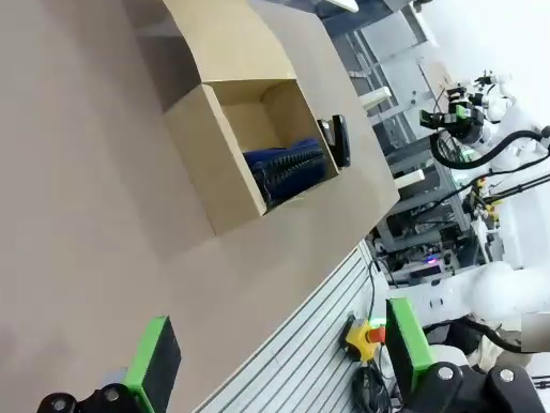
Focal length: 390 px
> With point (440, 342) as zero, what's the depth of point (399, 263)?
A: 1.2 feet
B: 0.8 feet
A
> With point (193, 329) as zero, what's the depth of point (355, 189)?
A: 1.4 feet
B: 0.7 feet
A
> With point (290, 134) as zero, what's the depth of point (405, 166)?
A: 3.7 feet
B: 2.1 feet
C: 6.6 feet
C
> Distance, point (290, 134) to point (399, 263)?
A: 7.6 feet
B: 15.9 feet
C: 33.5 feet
A
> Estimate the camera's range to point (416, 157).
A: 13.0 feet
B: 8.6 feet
B
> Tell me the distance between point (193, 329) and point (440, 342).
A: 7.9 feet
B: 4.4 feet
A
